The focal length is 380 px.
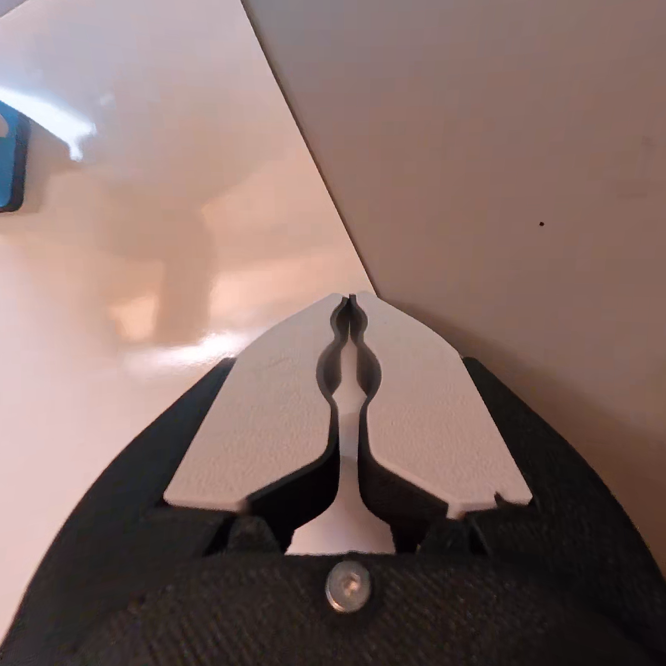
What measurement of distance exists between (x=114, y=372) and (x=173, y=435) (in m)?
0.112

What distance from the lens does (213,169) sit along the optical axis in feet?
0.550

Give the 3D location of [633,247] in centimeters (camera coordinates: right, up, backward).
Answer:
(10.6, 3.0, -12.8)

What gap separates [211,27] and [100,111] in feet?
0.213

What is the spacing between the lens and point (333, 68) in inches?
6.28

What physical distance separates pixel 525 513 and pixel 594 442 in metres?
0.086

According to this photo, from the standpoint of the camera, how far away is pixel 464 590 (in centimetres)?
5.0

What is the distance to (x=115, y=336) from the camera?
6.75 inches

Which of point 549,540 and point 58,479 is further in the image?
point 58,479

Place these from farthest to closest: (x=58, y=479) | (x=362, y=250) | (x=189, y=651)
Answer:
1. (x=58, y=479)
2. (x=362, y=250)
3. (x=189, y=651)

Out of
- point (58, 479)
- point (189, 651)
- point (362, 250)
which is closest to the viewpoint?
point (189, 651)

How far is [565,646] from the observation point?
4.4 cm

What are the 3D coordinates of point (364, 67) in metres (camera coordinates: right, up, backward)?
(0.014, 0.111, -0.156)

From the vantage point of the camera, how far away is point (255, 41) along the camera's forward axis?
168mm

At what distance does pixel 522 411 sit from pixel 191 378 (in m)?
0.128

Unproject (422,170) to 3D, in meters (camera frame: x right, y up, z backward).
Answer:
(0.036, 0.064, -0.148)

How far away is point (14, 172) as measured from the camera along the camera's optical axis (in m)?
0.184

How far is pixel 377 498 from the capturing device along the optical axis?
74mm

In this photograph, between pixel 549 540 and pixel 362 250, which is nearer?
pixel 549 540

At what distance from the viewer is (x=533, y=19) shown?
0.467 feet

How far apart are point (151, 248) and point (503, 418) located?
157 millimetres

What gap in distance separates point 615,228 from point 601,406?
0.063 m

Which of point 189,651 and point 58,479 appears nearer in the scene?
point 189,651
